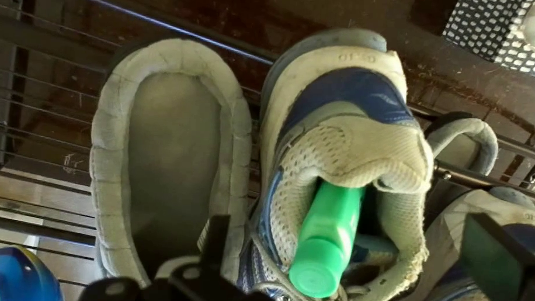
If the grey slipper seen at <172, 156> marks the destination, how far should the shoe seen at <350, 91> travel left/right, up/down and forward/back as the camera sees it? In cm, please. Use signs: + is left and up and forward.
Answer: (+9.7, -2.9, +5.1)
Does the green bottle need to move down or up in the image so that it reaches the shoe?
Answer: up
Compared with 20 cm, is the grey slipper narrower?
Answer: Yes.
As the image shows it, is the green bottle left or right of the grey slipper?
Answer: right
